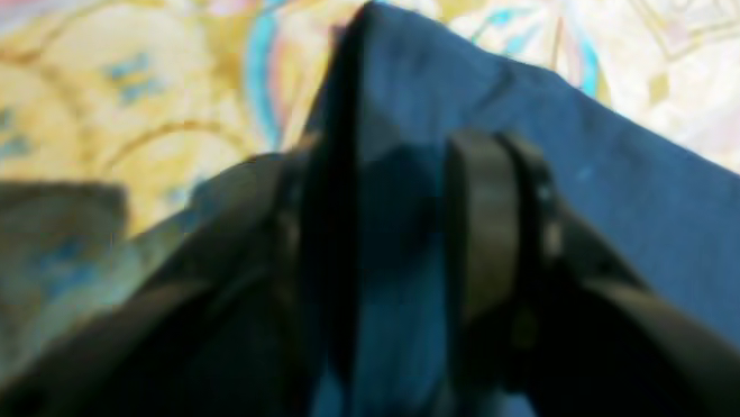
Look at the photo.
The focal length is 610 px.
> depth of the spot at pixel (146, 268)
13.0cm or so.
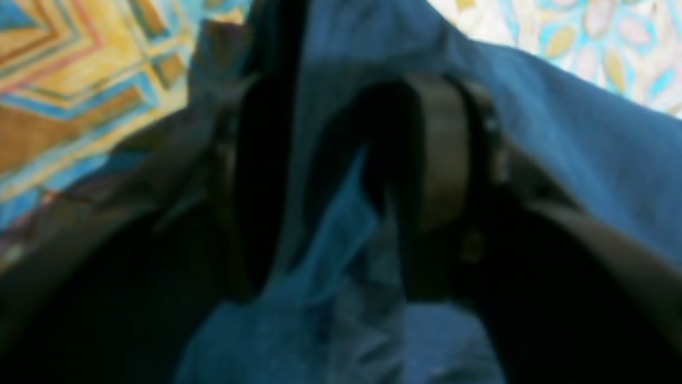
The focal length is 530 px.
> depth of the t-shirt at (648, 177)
17.3cm or so.
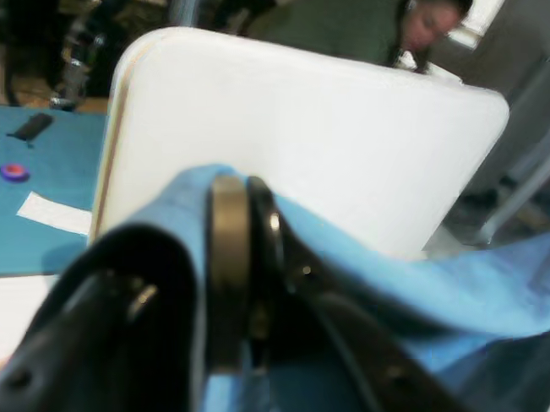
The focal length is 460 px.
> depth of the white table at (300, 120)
59.9cm or so.
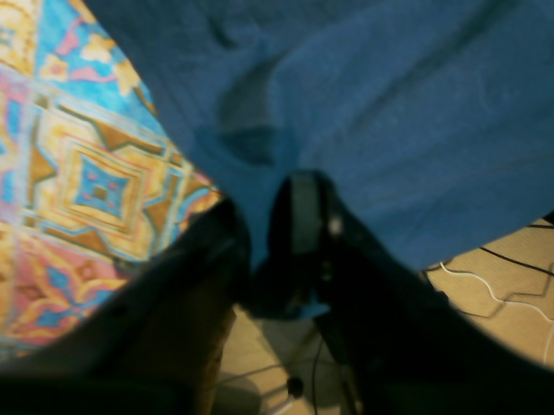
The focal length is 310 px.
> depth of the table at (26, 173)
18.8cm or so.
